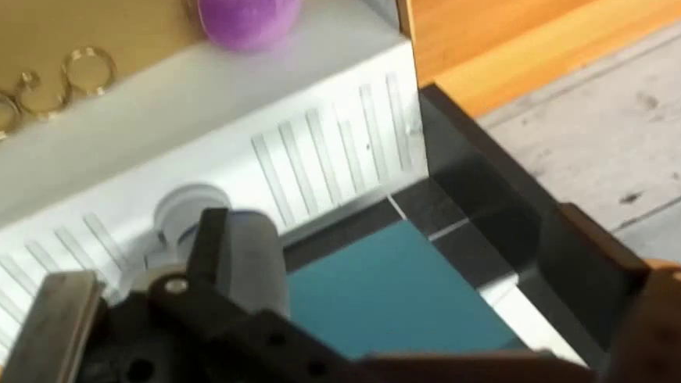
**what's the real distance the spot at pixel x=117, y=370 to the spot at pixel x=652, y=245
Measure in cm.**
29.1 cm.

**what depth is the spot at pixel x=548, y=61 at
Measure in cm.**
39.1 cm.

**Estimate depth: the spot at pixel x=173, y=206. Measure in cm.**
32.8 cm.

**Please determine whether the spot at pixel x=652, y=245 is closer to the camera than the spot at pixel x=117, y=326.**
No.

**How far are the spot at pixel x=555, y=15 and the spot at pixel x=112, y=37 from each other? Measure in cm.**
28.0 cm.

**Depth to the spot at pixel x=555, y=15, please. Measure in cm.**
36.8 cm.

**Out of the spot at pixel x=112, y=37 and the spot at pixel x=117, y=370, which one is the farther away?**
The spot at pixel x=112, y=37.

